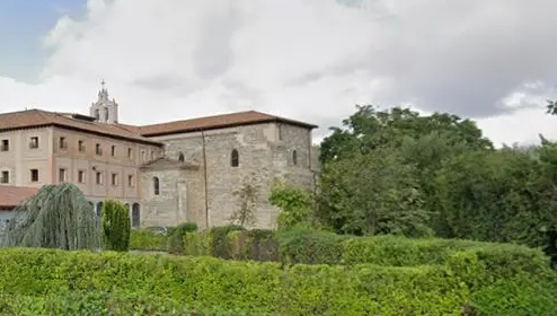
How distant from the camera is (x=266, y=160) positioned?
39210 mm

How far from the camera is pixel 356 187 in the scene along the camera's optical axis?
21.1 meters

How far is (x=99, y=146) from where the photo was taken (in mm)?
36113

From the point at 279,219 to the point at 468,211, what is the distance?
35.3ft

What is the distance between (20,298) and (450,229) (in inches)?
813

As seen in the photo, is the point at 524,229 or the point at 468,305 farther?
the point at 524,229

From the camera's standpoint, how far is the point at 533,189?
17.6 metres

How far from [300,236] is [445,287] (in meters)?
8.21

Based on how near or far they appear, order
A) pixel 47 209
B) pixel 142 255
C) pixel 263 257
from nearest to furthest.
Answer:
pixel 142 255, pixel 47 209, pixel 263 257

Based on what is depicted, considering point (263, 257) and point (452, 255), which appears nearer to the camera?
point (452, 255)

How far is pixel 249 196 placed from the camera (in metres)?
35.4

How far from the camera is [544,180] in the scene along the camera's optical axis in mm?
17164

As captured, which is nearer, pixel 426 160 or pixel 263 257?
pixel 263 257

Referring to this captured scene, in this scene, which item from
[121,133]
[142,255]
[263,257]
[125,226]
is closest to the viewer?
[142,255]

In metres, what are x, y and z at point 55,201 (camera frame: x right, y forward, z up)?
(-5.94, 11.18, -1.17)

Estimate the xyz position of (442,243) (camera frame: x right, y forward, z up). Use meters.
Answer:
(3.82, 12.38, -2.12)

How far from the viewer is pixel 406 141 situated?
115ft

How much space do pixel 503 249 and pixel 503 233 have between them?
10.7m

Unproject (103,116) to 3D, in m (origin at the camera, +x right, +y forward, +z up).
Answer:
(-20.92, 51.26, 4.91)

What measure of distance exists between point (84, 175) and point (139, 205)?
7.26 metres

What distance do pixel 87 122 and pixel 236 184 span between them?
15.4 metres

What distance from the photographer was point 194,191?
40620 mm

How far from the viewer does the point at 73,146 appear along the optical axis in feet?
110
